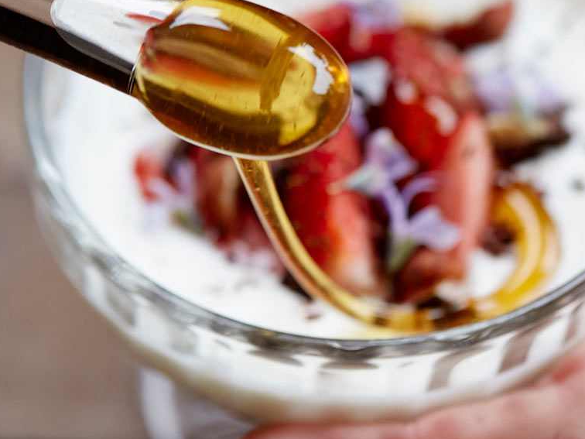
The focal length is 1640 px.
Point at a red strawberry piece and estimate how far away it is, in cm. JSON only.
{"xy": [454, 207], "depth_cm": 22.0}
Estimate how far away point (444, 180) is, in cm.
22.1
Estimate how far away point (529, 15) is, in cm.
25.3
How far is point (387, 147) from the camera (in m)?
0.223
